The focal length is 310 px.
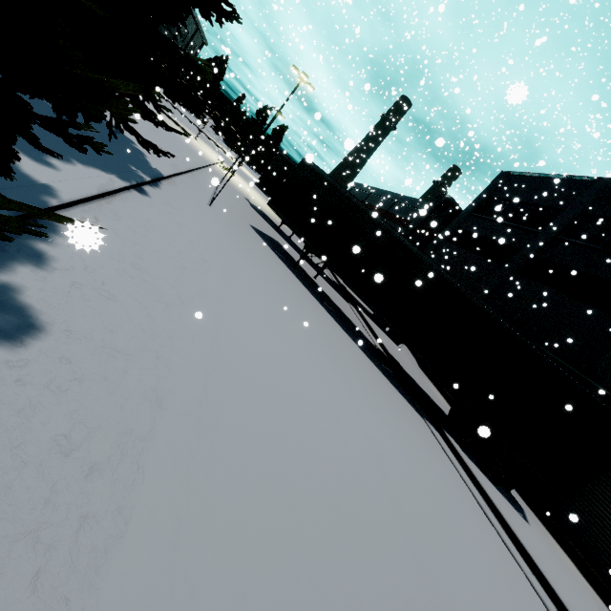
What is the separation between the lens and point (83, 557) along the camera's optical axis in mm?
1934

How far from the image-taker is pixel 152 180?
8.55m

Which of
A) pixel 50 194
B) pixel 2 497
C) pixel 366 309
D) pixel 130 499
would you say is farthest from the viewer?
pixel 366 309

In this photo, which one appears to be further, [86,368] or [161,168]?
[161,168]

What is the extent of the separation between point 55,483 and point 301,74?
30.7 meters

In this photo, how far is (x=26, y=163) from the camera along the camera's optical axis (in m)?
4.52

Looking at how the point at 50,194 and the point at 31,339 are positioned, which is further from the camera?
the point at 50,194

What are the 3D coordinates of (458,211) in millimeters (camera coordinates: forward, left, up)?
(28906, -14498, 8898)

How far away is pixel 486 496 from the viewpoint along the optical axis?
8.22m

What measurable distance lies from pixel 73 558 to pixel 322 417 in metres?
4.10

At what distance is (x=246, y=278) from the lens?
860 centimetres

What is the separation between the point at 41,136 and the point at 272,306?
573 cm

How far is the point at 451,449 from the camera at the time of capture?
9.61 meters

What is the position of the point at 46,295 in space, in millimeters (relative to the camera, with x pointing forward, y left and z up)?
(3166, 2686, 104)

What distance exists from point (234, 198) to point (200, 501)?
17.4 meters

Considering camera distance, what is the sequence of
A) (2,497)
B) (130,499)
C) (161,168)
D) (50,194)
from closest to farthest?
(2,497)
(130,499)
(50,194)
(161,168)

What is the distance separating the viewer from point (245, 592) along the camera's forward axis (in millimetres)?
2479

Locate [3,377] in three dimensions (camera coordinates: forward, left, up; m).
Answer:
(2.31, 2.29, -0.55)

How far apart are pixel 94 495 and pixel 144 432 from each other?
2.28ft

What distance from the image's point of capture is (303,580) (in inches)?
114

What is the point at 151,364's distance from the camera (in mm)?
3527

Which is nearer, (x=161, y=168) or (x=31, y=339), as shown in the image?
(x=31, y=339)

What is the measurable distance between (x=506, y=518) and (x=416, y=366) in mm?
12837
